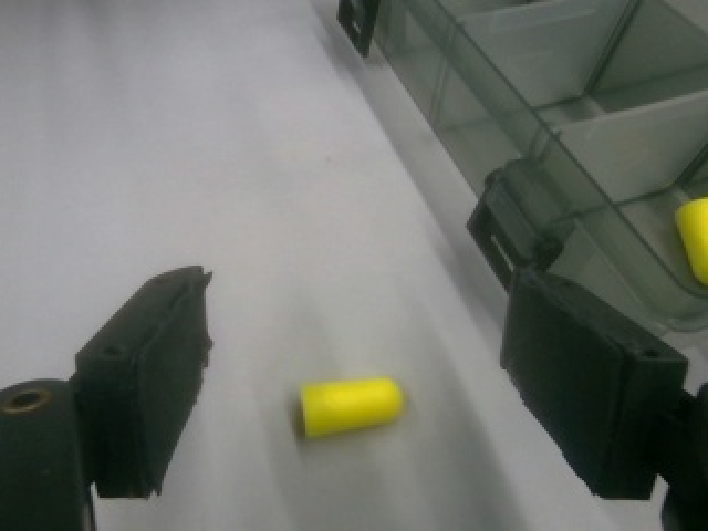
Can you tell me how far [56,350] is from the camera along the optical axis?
129 mm

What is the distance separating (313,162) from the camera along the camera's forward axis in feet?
0.557

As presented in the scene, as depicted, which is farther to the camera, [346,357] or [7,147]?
[7,147]

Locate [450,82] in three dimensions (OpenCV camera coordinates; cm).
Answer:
(2.8, -5.5, 14.6)

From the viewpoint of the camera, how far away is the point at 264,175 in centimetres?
16.6

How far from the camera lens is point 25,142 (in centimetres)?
17.2

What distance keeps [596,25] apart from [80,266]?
0.594ft

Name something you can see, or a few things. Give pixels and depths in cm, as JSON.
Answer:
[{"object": "yellow earplug", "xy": [350, 405], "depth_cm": 11.2}]

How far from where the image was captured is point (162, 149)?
0.172 meters

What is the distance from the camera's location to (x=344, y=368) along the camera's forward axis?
0.130 metres

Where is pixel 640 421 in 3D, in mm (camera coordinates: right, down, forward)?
(38, 21, 66)

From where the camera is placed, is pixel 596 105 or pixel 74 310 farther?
pixel 596 105

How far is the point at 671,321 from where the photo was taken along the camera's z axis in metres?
0.096

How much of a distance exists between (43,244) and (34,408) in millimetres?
109

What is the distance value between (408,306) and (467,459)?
0.141ft

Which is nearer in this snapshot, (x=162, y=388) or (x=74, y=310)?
(x=162, y=388)

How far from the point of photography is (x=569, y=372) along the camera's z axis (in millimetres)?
76

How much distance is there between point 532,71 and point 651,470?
0.453ft
